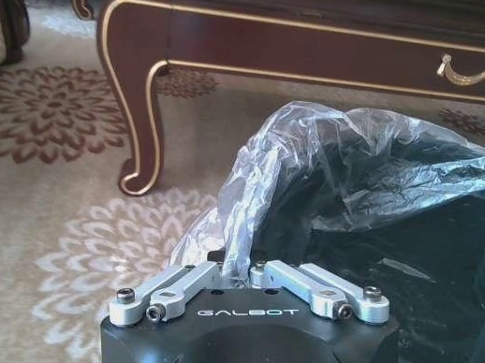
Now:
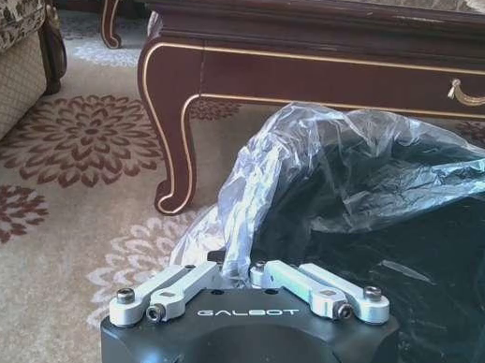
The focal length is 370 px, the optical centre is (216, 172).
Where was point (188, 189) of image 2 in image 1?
[155, 168]
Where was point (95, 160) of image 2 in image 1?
[56, 135]
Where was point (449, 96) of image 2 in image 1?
[439, 74]
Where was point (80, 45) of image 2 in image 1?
[48, 14]
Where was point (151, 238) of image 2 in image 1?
[112, 220]
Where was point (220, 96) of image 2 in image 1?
[190, 64]
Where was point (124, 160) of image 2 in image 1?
[89, 136]
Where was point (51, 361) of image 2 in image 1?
out of view
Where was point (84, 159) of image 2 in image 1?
[44, 134]
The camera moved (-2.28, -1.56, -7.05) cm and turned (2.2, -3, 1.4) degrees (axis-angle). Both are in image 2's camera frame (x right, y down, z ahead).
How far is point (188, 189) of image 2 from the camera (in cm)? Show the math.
Match in image 1: (155, 168)
Lens distortion: small
With the camera's turn undone = (155, 168) rotated by (-2.2, 3, -1.4) degrees = (175, 183)
Parallax in x = 175 − 188 = -13 px
Pixels from centre = 175 − 216 = -41 px
Depth = (focal length × move right − pixels from centre × move ahead) ÷ parallax = (370 × (-2.28) − (-41) × (-7.05)) ÷ (-13) = (-843.6 − 289.05) ÷ (-13) = -1132.65 ÷ (-13) = 87.1 cm
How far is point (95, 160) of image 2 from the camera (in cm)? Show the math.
Match in image 1: (56, 135)
Lens distortion: small
With the camera's turn undone = (56, 135) rotated by (-2.2, 3, -1.4) degrees = (78, 154)
Parallax in x = 78 − 95 = -17 px
Pixels from centre = 78 − 216 = -138 px
Depth = (focal length × move right − pixels from centre × move ahead) ÷ parallax = (370 × (-2.28) − (-138) × (-7.05)) ÷ (-17) = (-843.6 − 972.9) ÷ (-17) = -1816.5 ÷ (-17) = 106.9 cm
